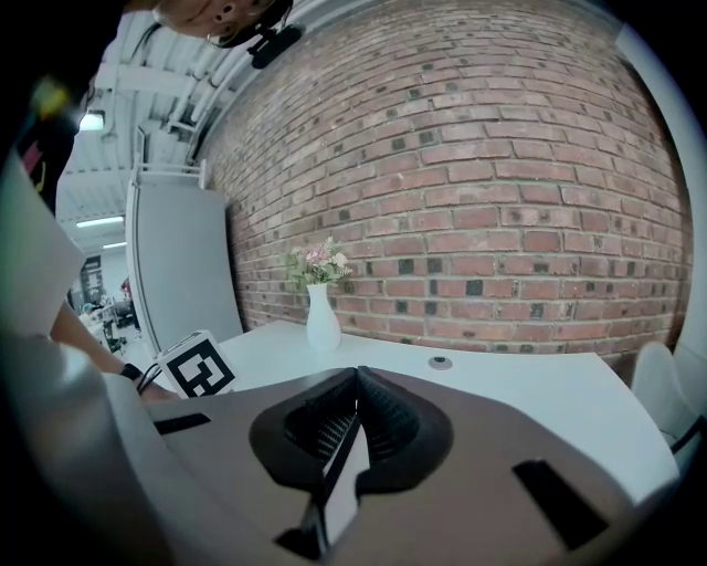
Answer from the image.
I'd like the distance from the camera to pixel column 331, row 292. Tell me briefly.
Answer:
0.617 metres.
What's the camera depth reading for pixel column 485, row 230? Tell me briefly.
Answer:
The camera is 0.349 metres from pixel column 485, row 230.
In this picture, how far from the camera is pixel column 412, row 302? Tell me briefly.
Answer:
Approximately 0.477 metres.
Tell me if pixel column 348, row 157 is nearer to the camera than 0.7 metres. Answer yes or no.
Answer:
yes
